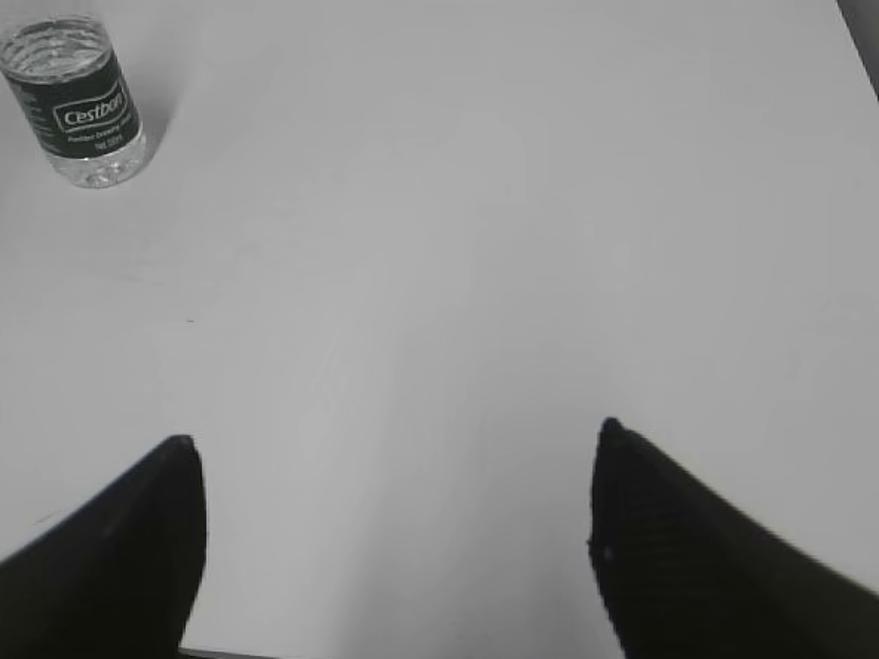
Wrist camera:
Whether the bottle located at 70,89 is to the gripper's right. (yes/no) no
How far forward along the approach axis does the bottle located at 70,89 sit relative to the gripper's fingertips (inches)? 12.6
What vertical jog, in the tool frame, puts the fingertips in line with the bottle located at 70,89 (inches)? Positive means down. -1.1
